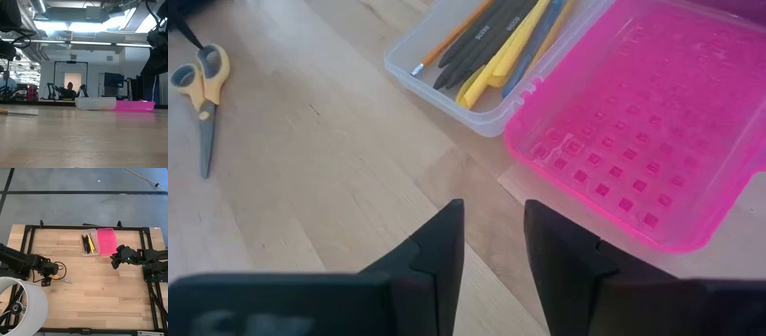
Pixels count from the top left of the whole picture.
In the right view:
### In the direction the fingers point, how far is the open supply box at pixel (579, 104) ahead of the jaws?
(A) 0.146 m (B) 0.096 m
(A) 0.146 m

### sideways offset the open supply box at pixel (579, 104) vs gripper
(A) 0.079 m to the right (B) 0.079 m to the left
(A) 0.079 m to the right

